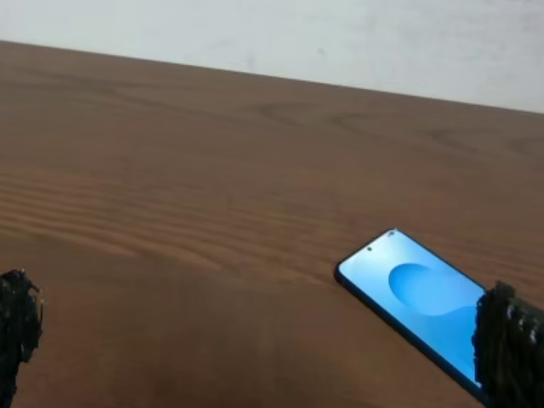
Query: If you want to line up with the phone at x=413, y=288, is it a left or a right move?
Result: right
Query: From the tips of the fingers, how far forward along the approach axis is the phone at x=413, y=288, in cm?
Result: ~17.2 centimeters
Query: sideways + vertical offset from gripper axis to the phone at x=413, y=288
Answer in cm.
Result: right by 11.0 centimeters, down by 15.0 centimeters
